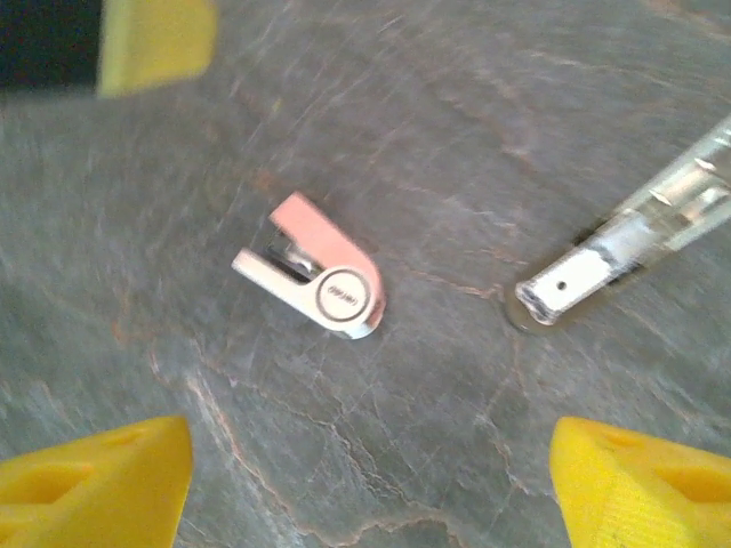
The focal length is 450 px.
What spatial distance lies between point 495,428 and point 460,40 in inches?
7.32

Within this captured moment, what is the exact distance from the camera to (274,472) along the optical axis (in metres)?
0.19

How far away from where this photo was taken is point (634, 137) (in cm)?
19.8

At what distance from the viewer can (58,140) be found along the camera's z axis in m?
0.25

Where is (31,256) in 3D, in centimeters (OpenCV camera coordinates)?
(-17.9, -0.7, 23.3)

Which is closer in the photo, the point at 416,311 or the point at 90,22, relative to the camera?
the point at 90,22

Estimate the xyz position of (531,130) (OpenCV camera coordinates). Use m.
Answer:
(0.075, -0.065, 0.207)

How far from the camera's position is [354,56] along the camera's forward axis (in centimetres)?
23.2

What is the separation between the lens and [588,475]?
7.9cm

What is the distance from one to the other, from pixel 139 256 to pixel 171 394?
0.07m

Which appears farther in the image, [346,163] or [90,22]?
[346,163]

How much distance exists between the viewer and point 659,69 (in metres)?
0.20

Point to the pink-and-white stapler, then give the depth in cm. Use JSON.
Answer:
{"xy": [310, 280], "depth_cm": 19.3}

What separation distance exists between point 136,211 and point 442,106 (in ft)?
0.54

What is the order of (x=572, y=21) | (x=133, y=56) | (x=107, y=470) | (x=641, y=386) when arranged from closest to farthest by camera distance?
1. (x=107, y=470)
2. (x=133, y=56)
3. (x=641, y=386)
4. (x=572, y=21)

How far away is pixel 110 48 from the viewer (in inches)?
3.39

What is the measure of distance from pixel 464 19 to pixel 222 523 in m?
0.26

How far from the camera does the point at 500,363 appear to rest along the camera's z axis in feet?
0.60
